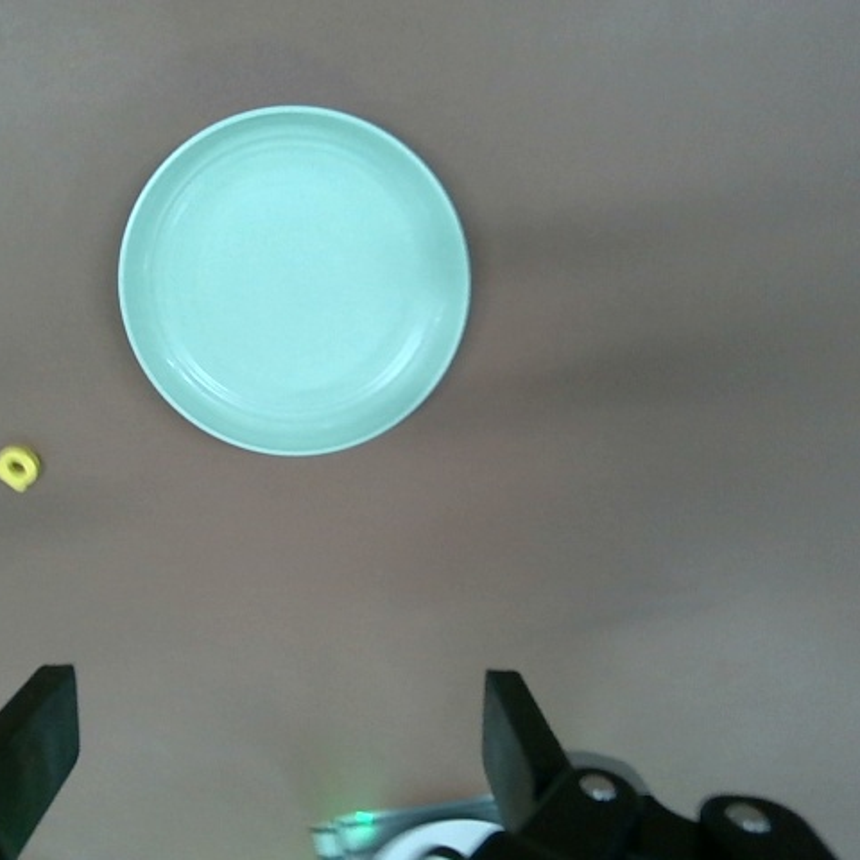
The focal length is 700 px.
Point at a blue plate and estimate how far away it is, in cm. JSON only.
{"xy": [298, 278], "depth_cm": 40.9}
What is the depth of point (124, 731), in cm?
55.1
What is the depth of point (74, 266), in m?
0.406
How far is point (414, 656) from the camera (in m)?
0.534
